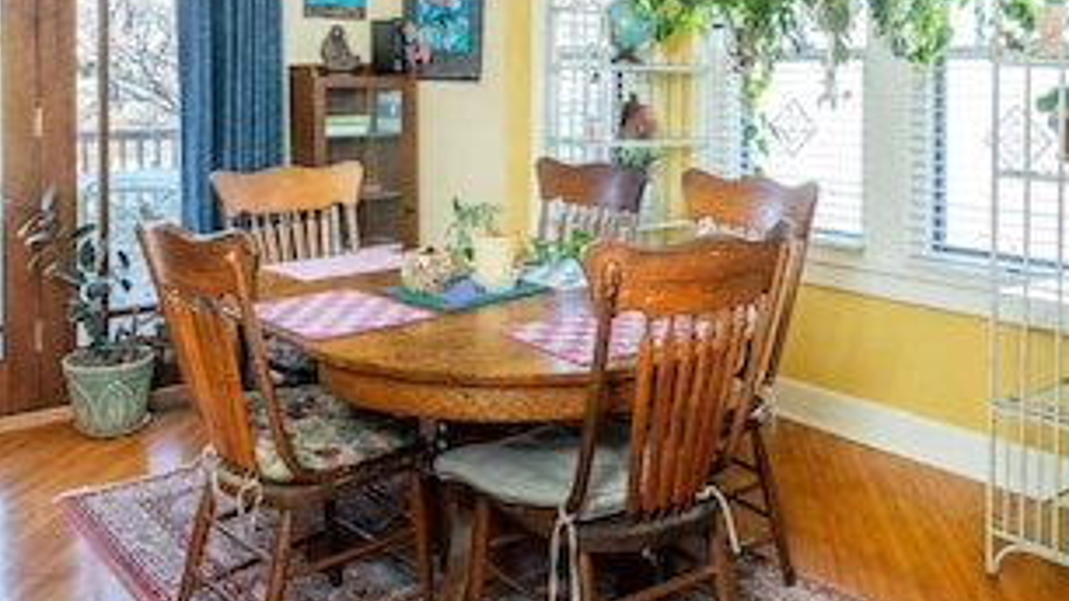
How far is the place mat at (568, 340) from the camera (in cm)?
252.1
